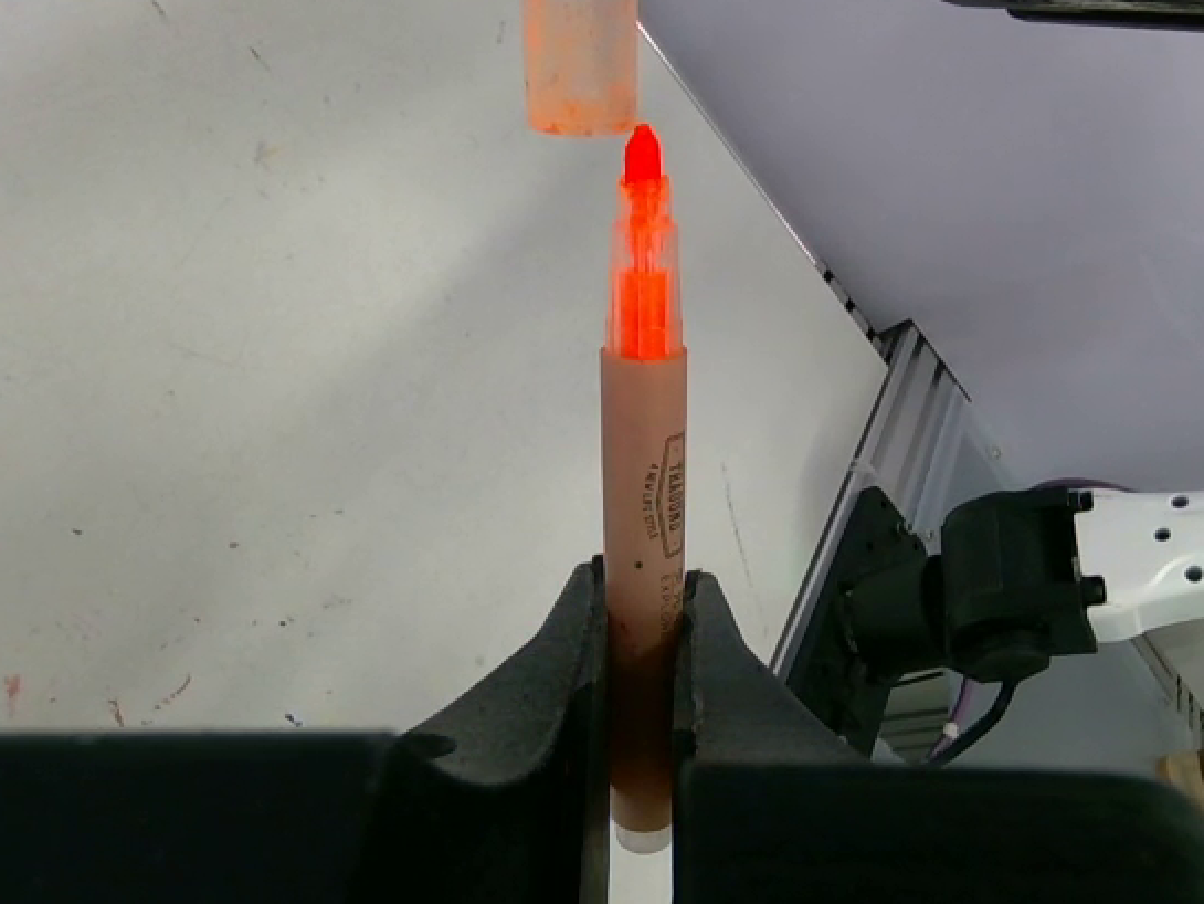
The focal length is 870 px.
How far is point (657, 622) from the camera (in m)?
0.114
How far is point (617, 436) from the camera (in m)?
0.109
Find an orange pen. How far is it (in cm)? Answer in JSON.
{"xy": [643, 352], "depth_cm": 10.4}
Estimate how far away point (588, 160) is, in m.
0.491
